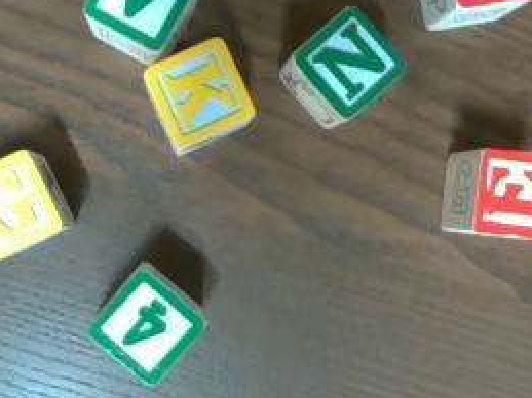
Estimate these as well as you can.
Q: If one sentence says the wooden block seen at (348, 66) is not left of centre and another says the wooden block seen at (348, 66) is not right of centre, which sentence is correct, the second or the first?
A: the first
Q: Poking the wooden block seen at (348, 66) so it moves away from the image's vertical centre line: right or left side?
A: left
